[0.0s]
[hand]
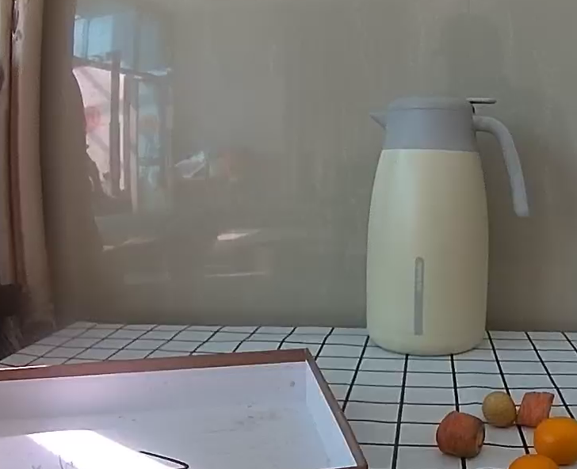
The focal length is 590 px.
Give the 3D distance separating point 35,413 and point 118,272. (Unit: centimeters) 38.0
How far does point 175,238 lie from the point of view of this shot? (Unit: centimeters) 80.2
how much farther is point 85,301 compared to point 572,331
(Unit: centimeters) 16.4
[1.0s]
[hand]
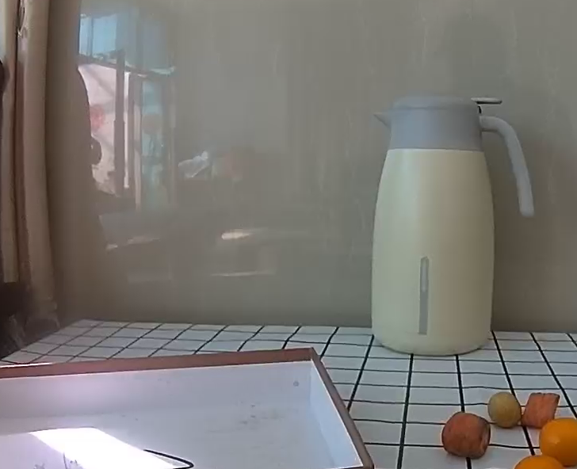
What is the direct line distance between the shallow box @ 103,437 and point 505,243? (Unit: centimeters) 51.3
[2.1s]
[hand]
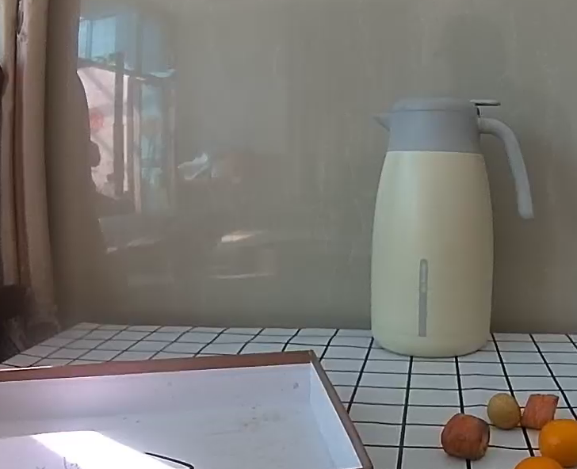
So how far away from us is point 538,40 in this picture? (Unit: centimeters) 66.9
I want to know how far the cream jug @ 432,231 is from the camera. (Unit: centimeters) 58.3
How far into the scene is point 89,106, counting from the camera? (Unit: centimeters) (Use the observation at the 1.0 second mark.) 82.3
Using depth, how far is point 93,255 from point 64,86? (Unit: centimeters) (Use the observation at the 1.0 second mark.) 25.6
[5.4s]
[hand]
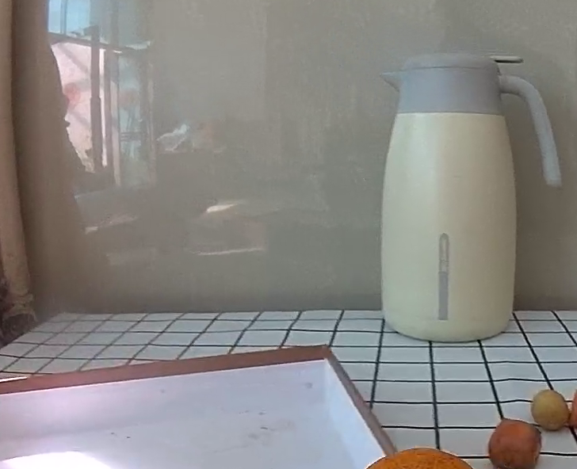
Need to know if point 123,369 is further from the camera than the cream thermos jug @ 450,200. No
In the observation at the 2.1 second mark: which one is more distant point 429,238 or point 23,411 point 429,238
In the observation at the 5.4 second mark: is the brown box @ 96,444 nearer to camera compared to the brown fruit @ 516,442 No
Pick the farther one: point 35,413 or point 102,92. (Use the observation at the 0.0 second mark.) point 102,92
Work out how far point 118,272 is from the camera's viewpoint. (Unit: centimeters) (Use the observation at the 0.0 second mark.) 82.7
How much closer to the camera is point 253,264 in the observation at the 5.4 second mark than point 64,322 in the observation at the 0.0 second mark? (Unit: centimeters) 15.1
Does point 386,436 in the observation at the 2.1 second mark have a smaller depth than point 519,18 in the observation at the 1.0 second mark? Yes
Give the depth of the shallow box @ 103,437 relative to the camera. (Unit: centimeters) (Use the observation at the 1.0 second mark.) 42.0
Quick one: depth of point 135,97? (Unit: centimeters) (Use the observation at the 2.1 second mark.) 80.6
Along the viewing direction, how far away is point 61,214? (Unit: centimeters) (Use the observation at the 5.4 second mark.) 75.8
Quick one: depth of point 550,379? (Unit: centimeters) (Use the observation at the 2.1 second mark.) 51.1
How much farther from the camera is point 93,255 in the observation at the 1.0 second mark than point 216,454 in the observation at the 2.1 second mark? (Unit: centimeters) 44.6
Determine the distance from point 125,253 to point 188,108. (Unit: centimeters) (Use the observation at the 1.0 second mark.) 21.6
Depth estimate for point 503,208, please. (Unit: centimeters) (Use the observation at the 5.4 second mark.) 52.6
